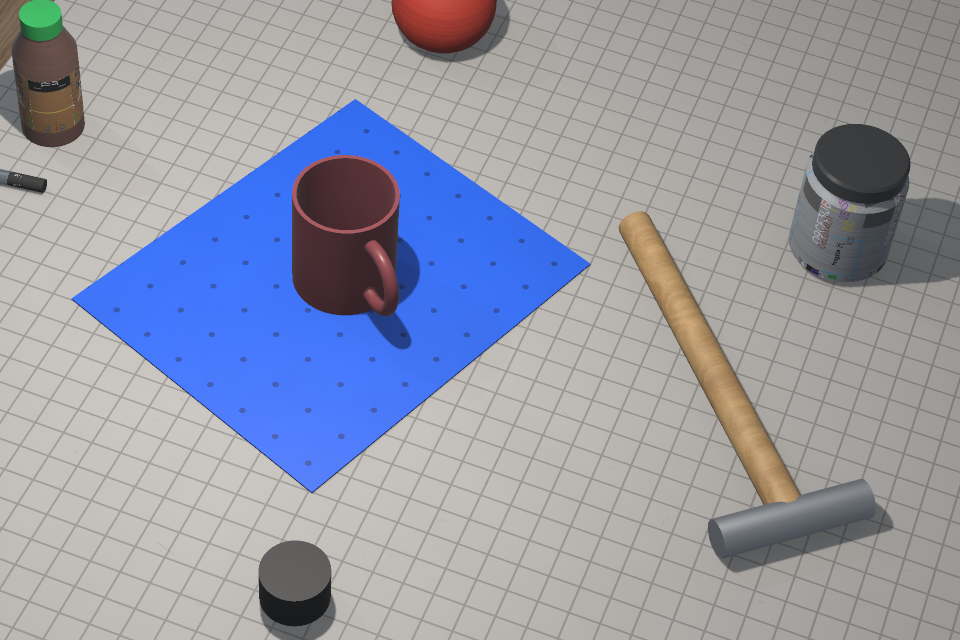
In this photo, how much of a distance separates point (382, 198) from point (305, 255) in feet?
0.235

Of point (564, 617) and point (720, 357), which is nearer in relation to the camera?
point (564, 617)

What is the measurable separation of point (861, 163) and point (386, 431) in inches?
15.16

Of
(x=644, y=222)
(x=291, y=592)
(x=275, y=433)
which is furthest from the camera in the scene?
(x=644, y=222)

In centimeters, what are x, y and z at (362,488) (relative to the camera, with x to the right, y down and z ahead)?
(-7.8, 11.2, 148.5)

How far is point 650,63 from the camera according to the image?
1.769 meters

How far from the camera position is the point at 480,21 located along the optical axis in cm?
172.1

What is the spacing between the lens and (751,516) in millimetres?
1458

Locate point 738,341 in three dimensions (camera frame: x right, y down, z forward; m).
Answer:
(0.184, 0.015, 1.588)

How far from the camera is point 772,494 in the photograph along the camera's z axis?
1.476 m

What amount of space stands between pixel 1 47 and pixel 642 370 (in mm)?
1350

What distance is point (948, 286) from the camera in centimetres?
163.5

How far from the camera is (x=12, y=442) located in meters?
1.491

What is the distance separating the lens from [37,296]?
1574 millimetres

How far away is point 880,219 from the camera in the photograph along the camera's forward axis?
157.6cm

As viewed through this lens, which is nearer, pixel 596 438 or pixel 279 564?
pixel 279 564

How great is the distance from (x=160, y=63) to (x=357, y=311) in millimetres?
296
